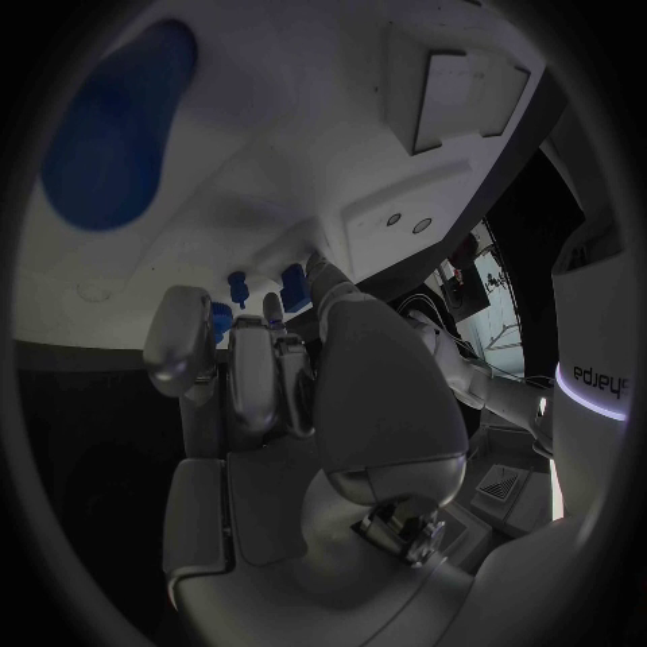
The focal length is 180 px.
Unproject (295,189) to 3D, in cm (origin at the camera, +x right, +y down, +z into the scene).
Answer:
(-1.1, -5.4, 8.3)

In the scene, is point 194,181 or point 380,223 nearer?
point 194,181

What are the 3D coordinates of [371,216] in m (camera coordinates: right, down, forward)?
(0.038, -0.060, 0.117)

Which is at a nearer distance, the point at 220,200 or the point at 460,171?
the point at 220,200

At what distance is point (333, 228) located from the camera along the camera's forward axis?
125 mm

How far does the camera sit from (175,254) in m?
0.08

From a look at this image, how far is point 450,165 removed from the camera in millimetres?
93

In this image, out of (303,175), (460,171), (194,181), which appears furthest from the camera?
(460,171)

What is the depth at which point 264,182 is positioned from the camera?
0.07m

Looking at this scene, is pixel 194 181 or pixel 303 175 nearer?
pixel 194 181

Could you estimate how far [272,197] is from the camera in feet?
0.27

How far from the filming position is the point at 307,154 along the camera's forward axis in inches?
2.67

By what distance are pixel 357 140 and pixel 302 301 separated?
9.1 centimetres

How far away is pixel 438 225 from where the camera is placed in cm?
17.5

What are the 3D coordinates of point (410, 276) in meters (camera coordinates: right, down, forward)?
(0.223, -0.089, 0.401)

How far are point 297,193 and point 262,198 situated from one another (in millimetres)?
19

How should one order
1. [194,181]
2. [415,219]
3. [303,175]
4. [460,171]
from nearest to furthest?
[194,181] < [303,175] < [460,171] < [415,219]

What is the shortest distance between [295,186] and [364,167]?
0.04 meters

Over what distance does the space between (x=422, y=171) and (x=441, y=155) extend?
17 millimetres

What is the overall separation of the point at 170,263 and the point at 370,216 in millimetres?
129

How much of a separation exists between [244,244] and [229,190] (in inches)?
1.46

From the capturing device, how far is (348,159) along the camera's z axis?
3.05 inches

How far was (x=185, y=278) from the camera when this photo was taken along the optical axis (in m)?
0.10
